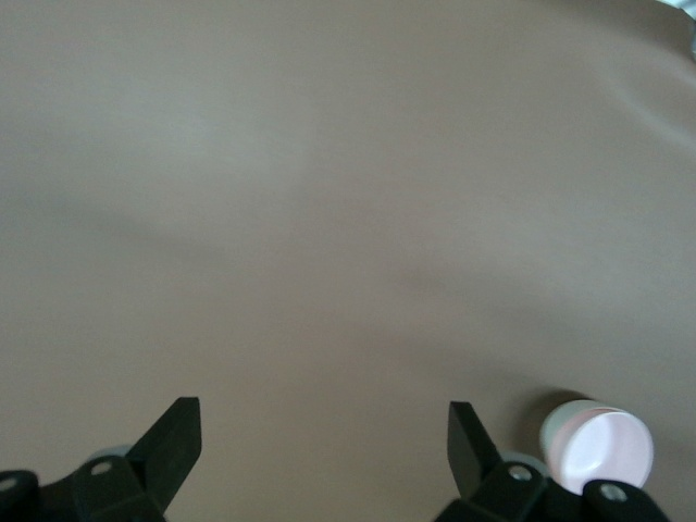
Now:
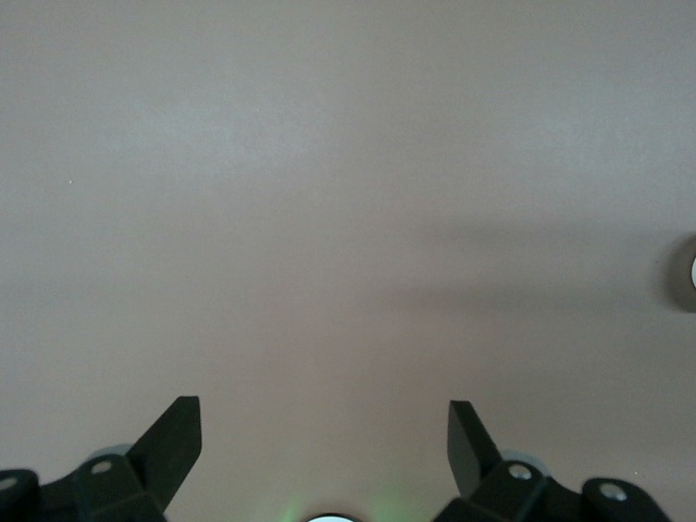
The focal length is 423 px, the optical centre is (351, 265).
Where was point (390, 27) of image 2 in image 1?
[291, 73]
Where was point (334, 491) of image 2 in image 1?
out of view
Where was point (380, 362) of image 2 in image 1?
hidden
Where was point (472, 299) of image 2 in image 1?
[306, 390]
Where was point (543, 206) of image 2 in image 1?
[407, 312]
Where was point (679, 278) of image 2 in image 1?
[532, 431]
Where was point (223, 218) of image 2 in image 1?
[53, 218]
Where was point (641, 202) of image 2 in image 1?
[511, 339]
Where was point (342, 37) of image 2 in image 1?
[236, 67]
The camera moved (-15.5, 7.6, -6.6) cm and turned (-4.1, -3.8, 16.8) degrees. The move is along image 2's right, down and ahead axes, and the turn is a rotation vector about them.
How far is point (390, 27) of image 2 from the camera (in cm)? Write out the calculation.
In image 1: (291, 73)
Lens distortion: small
Without the rotation = (291, 73) rotated by (4.1, 3.8, -16.8) degrees = (259, 61)
Disparity in x = 259 - 390 = -131 px
Pixels from centre = 259 - 351 = -92 px
Depth = (focal length * move right - pixels from centre * move ahead) / disparity = (423 * (-15.5) - (-92) * (-6.6)) / (-131) = (-6556.5 - 607.2) / (-131) = -7163.7 / (-131) = 54.7 cm
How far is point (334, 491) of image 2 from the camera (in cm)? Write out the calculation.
In image 1: out of view, so can't triangulate
Depth by eye: about 68.4 cm
